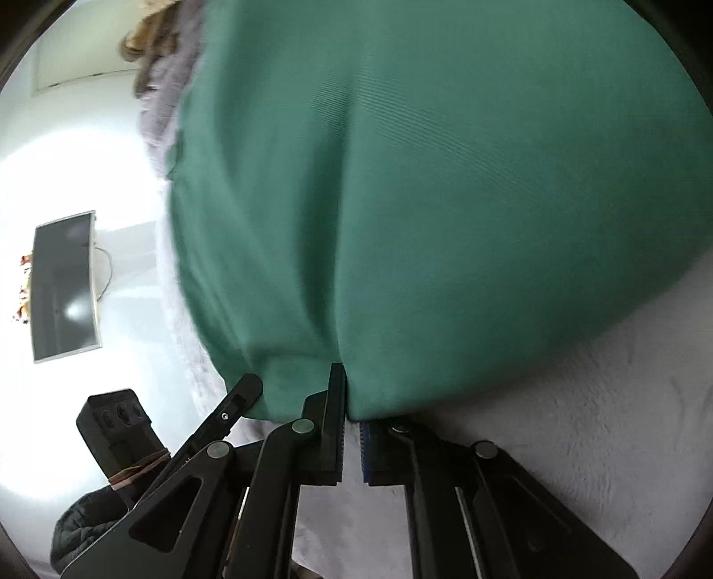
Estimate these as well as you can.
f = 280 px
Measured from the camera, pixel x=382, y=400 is 0.088 m away.
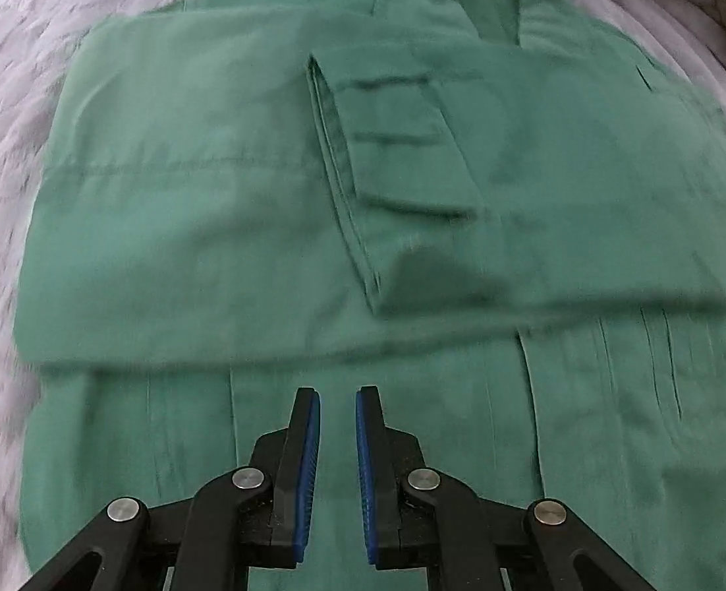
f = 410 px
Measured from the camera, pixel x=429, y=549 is 0.065 m away.
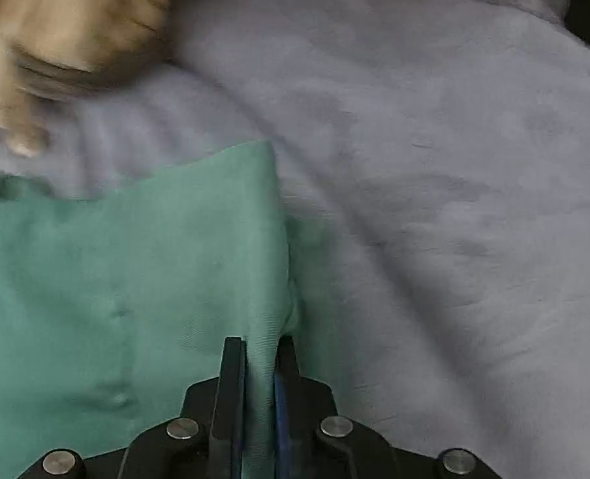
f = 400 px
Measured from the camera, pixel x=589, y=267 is 0.123 m away.
